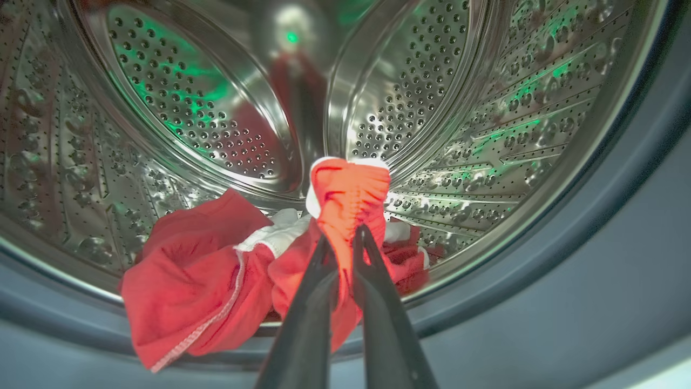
Where in the image do you see the grey seal, and how far from the camera (in cm)? If something is missing from the image, reply "missing". (x=567, y=259), 11 cm
Depth-wise, the spot at pixel (x=628, y=219) or the spot at pixel (x=242, y=81): which comes first? Reply in plain English. Between the spot at pixel (x=628, y=219) and the spot at pixel (x=242, y=81), the one more in the foreground is the spot at pixel (x=628, y=219).
